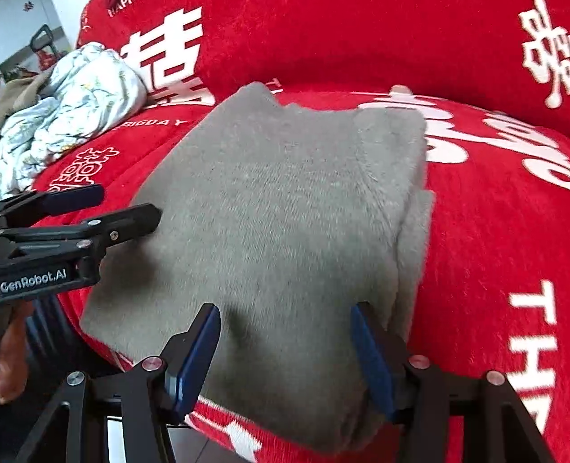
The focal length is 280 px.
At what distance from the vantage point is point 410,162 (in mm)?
154

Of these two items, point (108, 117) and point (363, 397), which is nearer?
point (363, 397)

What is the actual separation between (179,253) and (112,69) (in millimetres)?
728

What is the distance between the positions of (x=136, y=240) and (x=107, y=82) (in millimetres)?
685

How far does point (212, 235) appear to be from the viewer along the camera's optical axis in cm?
14.6

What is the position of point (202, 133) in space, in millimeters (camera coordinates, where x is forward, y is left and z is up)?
(214, 69, 82)

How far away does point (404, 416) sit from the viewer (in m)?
0.059

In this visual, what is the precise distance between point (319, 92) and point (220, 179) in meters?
0.399

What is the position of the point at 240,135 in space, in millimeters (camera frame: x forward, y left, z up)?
(204, 34, 75)

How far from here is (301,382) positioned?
0.336 ft

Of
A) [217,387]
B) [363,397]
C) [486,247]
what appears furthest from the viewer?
[486,247]

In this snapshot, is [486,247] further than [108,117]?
No

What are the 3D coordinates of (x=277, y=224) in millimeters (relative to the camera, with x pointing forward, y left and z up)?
(139, 4, 4)

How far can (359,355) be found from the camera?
0.094m

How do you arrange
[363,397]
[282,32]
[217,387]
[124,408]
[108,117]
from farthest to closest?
[108,117] → [282,32] → [217,387] → [363,397] → [124,408]

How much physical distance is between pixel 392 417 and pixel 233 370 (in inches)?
3.07

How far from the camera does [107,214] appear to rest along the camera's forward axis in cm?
13.1

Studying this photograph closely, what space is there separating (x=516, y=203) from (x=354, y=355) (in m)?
0.201

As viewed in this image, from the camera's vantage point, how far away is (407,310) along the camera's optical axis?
0.356ft

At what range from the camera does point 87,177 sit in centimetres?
42.1

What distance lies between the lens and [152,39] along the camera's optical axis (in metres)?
0.563

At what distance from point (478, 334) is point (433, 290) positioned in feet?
0.134

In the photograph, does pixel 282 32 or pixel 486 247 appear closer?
pixel 486 247
